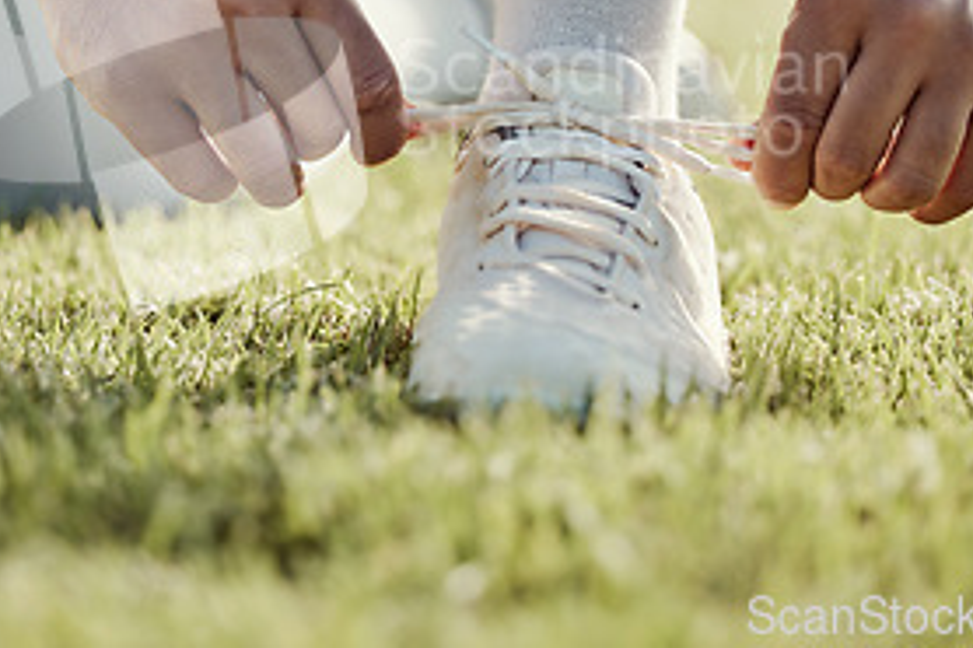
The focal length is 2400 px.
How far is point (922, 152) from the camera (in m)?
0.814
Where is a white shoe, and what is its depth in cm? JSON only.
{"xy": [575, 246], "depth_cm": 84.2}
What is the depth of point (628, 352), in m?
0.798
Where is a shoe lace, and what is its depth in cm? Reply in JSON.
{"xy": [586, 169], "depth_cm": 86.7}
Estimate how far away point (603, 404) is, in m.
0.756
